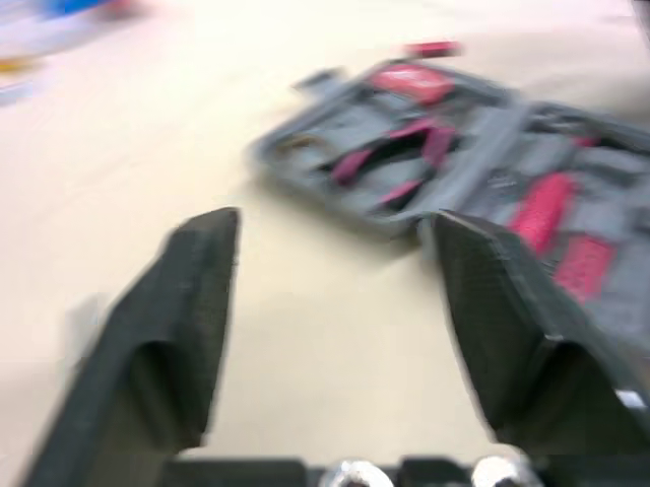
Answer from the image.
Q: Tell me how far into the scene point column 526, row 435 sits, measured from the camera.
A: 67mm
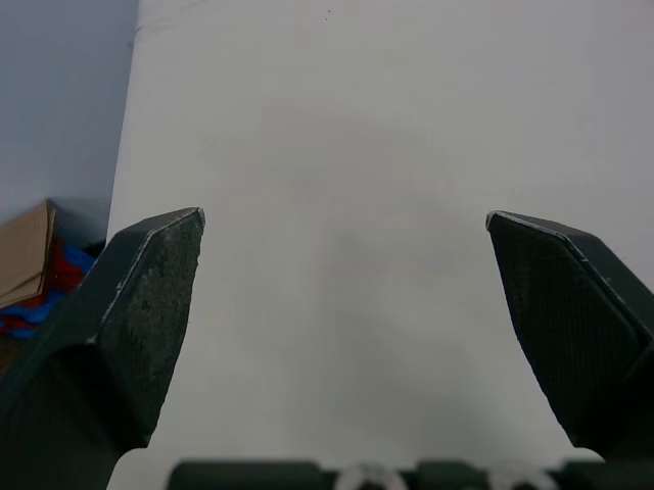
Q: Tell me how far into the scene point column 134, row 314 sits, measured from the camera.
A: 62mm
